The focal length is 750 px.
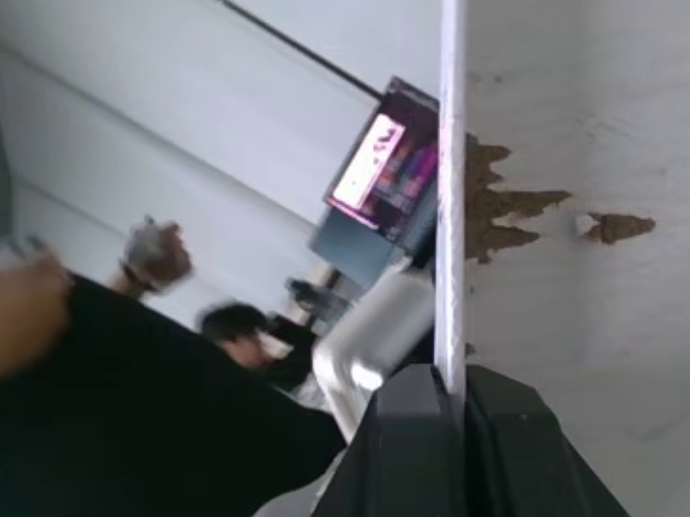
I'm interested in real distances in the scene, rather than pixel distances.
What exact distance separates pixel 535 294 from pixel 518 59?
3.9 cm

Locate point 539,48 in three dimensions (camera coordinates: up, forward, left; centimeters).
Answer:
(3.4, 12.5, -3.2)

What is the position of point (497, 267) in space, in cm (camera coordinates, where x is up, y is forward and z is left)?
(-0.2, 11.7, -2.4)

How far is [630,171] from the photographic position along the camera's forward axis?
12.2 cm

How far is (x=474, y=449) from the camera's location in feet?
0.252

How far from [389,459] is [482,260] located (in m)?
0.054

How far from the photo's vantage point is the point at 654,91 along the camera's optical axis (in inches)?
4.94

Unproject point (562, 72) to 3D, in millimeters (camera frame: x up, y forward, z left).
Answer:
(30, 125, -36)

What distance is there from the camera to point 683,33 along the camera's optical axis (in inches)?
5.03

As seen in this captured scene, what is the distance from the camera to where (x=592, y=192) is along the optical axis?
0.121 metres

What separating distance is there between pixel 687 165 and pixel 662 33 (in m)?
0.023

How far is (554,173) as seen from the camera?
4.77 inches

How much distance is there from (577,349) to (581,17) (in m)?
0.056

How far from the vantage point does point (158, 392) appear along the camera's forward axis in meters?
0.882

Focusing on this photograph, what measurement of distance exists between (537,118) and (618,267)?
0.091 feet

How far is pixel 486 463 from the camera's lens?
0.072m

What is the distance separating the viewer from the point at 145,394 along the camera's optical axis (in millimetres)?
876
